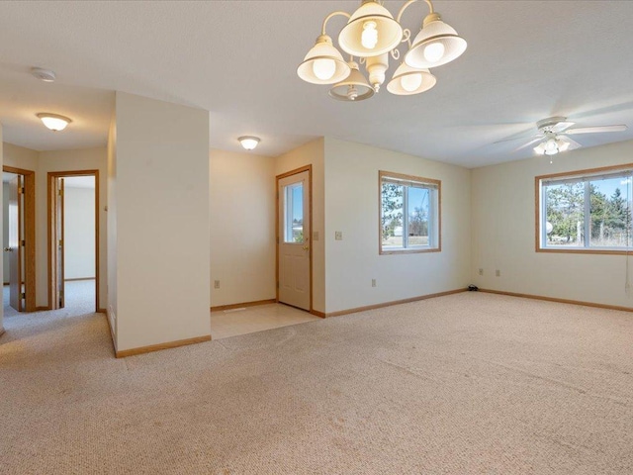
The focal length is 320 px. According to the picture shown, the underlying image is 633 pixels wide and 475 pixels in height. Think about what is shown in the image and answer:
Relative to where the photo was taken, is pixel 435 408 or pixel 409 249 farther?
pixel 409 249

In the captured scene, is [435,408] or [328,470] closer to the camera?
[328,470]

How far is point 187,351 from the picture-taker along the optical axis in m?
3.18

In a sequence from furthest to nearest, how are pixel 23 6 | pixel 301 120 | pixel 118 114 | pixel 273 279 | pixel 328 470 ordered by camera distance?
pixel 273 279, pixel 301 120, pixel 118 114, pixel 23 6, pixel 328 470

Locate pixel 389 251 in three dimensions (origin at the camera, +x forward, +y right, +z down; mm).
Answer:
(5289, 1197, 236)

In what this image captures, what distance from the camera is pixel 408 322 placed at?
4.23 metres

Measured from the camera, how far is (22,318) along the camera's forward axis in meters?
4.58

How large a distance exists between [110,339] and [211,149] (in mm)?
2951

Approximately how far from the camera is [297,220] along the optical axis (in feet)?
17.4

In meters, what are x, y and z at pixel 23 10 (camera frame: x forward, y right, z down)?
(1.95, -1.78, -1.38)

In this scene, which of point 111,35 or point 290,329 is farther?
point 290,329

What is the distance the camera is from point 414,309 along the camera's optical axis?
4961 millimetres

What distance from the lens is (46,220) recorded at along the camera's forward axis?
5094mm

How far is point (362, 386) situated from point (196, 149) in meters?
2.86

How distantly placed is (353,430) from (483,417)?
2.74 feet

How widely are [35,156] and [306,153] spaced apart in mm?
4299

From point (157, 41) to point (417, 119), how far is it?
9.25ft

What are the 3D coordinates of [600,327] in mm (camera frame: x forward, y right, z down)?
(3947, 3494, 1100)

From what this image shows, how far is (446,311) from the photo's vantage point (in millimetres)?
4836

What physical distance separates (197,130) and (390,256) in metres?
3.42

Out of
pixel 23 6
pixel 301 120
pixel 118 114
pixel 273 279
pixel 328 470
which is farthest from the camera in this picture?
pixel 273 279

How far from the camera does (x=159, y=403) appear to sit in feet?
7.22

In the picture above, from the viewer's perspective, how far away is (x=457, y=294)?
6.25 m
